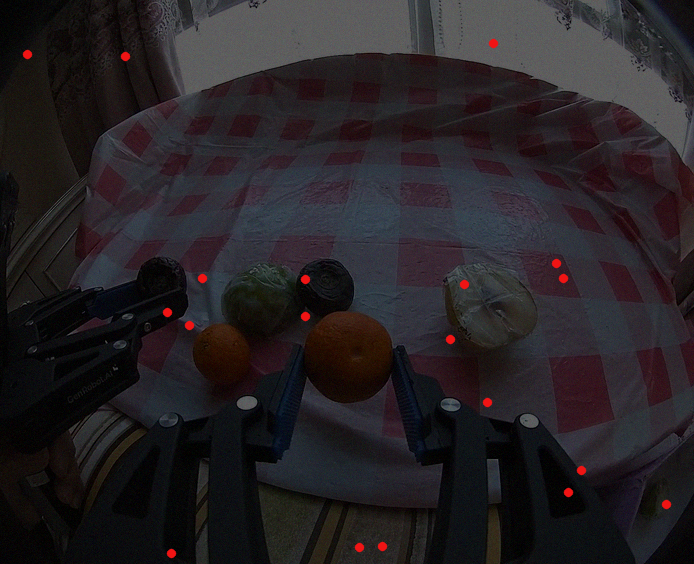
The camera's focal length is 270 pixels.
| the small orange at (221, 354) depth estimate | 14.1 centimetres |
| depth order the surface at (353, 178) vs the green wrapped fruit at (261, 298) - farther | the surface at (353, 178) |
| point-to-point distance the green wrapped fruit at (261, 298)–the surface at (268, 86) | 52.4 centimetres |
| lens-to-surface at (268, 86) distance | 43.2 centimetres |
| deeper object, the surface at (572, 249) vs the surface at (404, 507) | the surface at (572, 249) |
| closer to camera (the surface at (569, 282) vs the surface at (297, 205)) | the surface at (569, 282) |
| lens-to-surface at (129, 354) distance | 8.2 centimetres |
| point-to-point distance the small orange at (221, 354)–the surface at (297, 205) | 20.0 centimetres |
